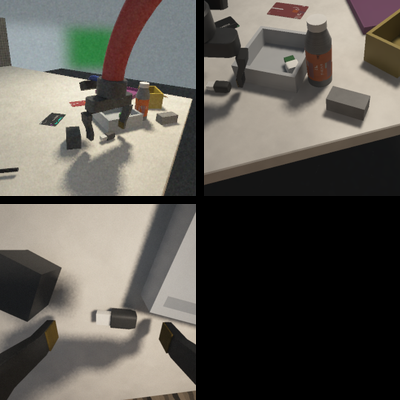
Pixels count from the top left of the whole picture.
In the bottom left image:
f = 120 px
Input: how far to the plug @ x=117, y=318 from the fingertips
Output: 0.5 in
